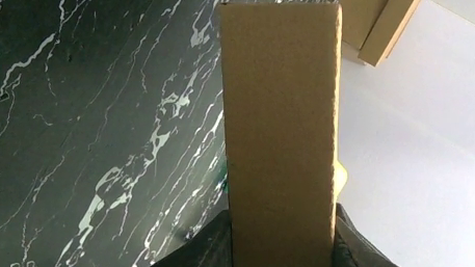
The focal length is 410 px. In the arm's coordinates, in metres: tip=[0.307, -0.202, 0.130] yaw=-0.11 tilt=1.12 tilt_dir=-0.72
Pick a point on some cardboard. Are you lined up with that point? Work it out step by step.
Cardboard: pixel (280, 49)
Where the gripper would land if it went straight down: (33, 68)
Gap right in the image ≈ 0.036 m
Gap up in the image ≈ 0.051 m
Image right, in the arm's axes = (cos(yaw), sin(yaw)) = (cos(-0.11), sin(-0.11)) = (0.994, -0.110)
Image up, in the arm's axes = (-sin(yaw), cos(yaw)) = (0.110, 0.994)
Move = gap right × image right + gap up × image up = 0.036 × (0.994, -0.110) + 0.051 × (0.110, 0.994) = (0.041, 0.047) m
Target = tip + move = (0.307, -0.202) + (0.041, 0.047) = (0.348, -0.155) m
Length of the move = √(0.041² + 0.047²) = 0.062 m
Lined up (within 0.02 m)? 0.062 ≥ 0.02, so no
